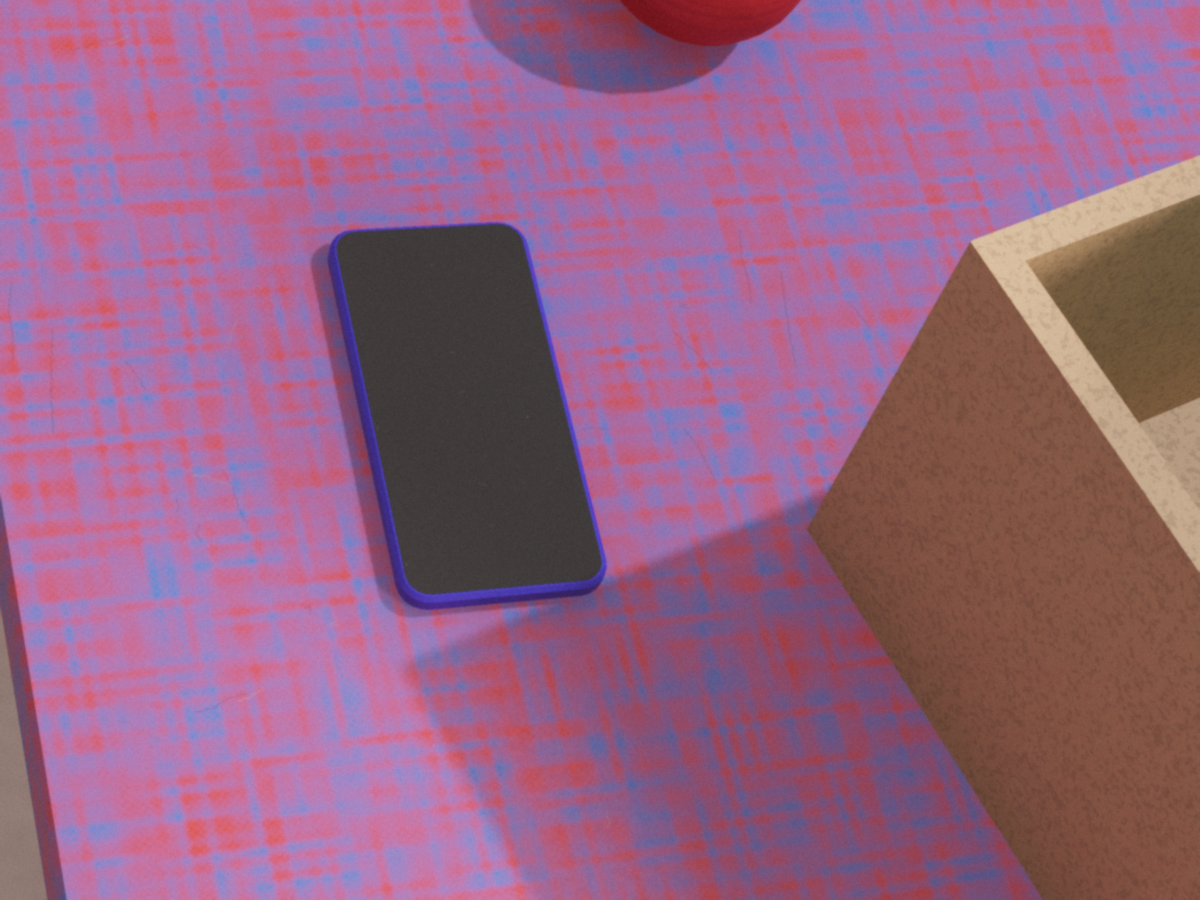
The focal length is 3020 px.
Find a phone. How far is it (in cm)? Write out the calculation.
Position in the image: (464, 416)
Edges: (364, 434), (564, 392)
Size in pixels = sqrt((564 - 364)**2 + (434 - 392)**2) = 204 px
Actual size ~ 7.1 cm
Distance from the camera = focal length * actual size / size in pixels = 3020 * 7.1 / 204 = 105.1 cm
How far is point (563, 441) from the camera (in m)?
1.002
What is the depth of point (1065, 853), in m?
0.941
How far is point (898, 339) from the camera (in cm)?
106.5
